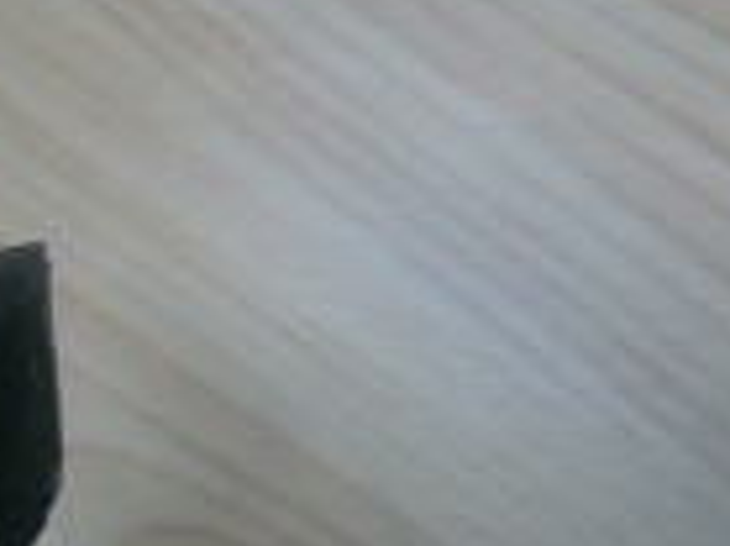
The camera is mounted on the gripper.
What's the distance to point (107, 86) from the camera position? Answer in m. Around 0.168 m
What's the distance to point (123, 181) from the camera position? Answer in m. Around 0.157 m
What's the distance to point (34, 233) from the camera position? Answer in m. Around 0.154 m
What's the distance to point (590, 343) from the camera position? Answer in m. Around 0.132 m
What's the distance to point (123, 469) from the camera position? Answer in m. Around 0.131 m
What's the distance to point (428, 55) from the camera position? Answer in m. Around 0.162 m
